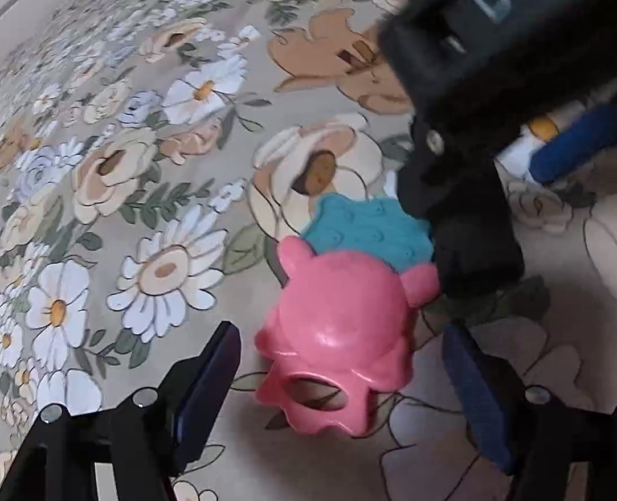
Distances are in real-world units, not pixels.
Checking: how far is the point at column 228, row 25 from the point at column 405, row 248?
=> 311 mm
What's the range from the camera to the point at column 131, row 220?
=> 201 mm
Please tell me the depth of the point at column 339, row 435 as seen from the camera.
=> 114 mm
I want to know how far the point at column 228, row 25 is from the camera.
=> 302 mm
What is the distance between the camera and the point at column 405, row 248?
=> 139 mm
